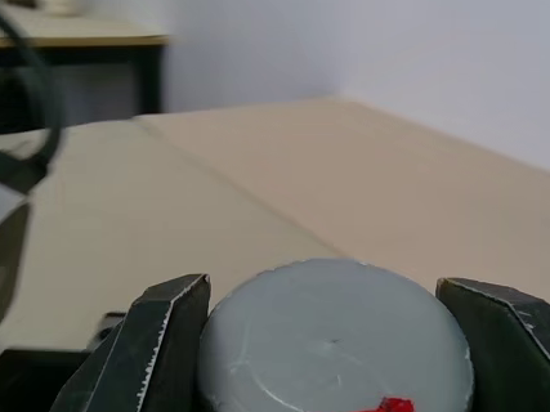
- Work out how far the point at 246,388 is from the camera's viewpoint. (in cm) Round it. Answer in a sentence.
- Measured from the camera, the point at 246,388 is 7 cm away.
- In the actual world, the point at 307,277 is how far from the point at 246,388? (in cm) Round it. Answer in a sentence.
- The distance from the point at 307,277 to the point at 246,388 is 3 cm.
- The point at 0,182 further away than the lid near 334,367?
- yes
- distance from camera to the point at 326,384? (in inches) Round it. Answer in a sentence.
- The estimated depth of the point at 326,384 from the camera is 3 in.
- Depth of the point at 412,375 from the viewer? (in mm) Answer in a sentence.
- The point at 412,375 is at a depth of 75 mm.
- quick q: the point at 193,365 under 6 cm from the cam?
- no
